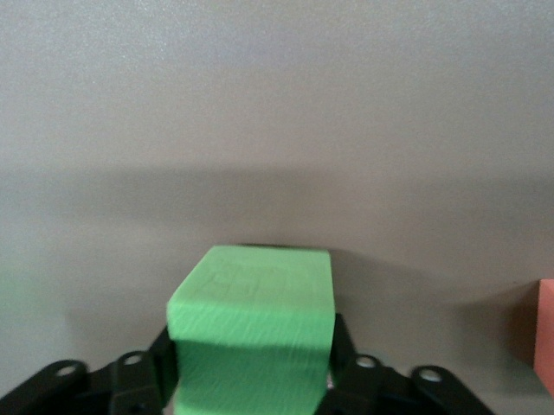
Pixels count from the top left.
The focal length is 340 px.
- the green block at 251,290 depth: 0.130m
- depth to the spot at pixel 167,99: 0.169m
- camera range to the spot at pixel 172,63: 0.163m
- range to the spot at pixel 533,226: 0.161m
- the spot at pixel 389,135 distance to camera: 0.158m
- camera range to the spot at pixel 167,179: 0.182m
